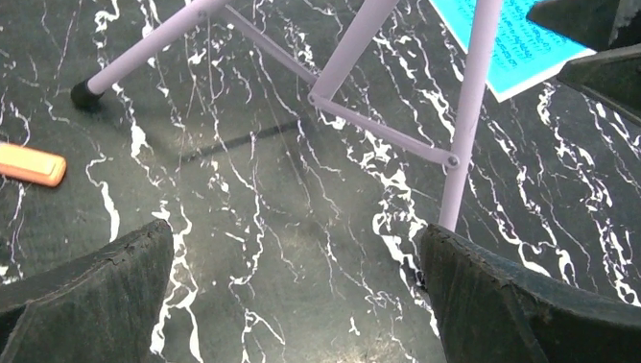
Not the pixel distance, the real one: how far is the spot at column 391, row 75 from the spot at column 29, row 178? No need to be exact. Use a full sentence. Between the spot at column 391, row 75 and the spot at column 29, row 178, the distance is 36cm.
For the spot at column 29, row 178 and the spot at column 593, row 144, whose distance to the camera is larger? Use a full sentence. Comparing the spot at column 593, row 144 and the spot at column 29, row 178, the more distant object is the spot at column 593, row 144.
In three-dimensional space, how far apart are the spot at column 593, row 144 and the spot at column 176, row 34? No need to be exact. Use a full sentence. distance from the spot at column 593, row 144 to the spot at column 176, row 34 is roughly 53cm
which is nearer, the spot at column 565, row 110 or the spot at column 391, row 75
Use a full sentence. Comparing the spot at column 565, row 110 and the spot at column 391, row 75, the smaller distance from the camera belongs to the spot at column 391, row 75.
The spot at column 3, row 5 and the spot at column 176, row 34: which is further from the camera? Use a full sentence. When the spot at column 3, row 5 and the spot at column 176, row 34 are compared by camera distance, the farther is the spot at column 3, row 5.
